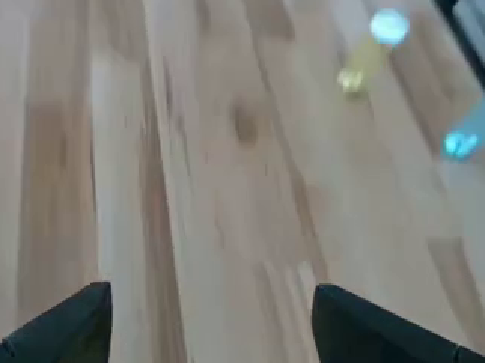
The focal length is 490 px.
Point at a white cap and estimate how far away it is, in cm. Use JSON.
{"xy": [390, 23], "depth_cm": 35.7}
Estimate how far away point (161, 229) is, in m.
0.297
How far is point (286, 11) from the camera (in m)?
0.441
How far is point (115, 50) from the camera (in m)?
0.364
